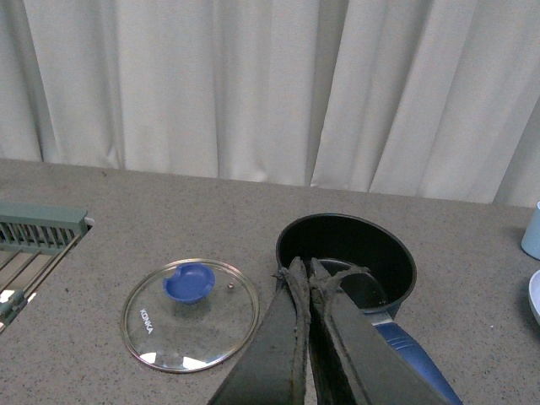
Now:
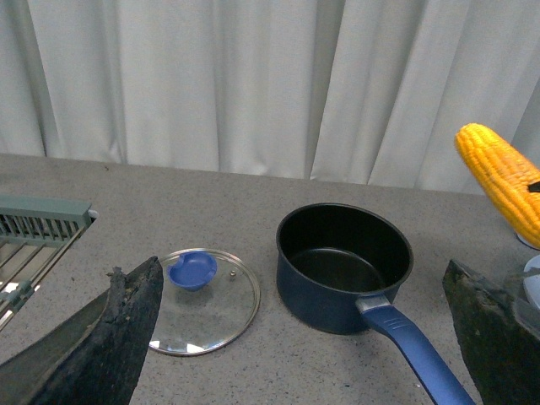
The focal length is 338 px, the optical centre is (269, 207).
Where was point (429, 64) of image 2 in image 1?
[433, 71]
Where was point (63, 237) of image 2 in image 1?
[59, 244]
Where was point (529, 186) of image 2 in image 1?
moved
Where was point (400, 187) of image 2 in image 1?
[402, 195]
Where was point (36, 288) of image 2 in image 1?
[29, 298]
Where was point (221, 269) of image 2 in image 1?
[219, 281]
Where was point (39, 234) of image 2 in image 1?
[34, 241]
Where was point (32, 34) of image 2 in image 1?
[29, 38]
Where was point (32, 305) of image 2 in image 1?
[24, 317]
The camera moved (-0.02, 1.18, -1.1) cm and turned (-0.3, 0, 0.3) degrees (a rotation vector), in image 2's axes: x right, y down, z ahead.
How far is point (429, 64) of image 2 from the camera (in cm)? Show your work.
Same point in image 1: (433, 71)
Lens distortion: small
With the camera's turn undone = (433, 71) rotated by (0.3, 0, -0.3) degrees = (433, 68)
Shift in x = 433 - 429 = 4 px, too small to triangulate
Depth by eye ≈ 56.6 cm
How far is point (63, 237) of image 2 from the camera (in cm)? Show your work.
Same point in image 1: (59, 244)
Lens distortion: small
With the camera's turn undone = (59, 244) rotated by (0.3, 0, -0.3) degrees = (59, 243)
Shift in y = 243 - 237 = 6 px, too small to triangulate
Depth by eye ≈ 61.8 cm
